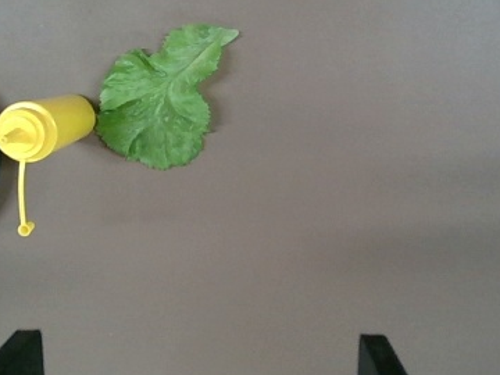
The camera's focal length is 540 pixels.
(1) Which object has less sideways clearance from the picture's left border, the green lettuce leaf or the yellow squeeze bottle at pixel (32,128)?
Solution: The yellow squeeze bottle
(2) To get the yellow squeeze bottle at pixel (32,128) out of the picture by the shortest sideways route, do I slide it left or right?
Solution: Left
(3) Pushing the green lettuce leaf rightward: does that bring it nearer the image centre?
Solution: Yes
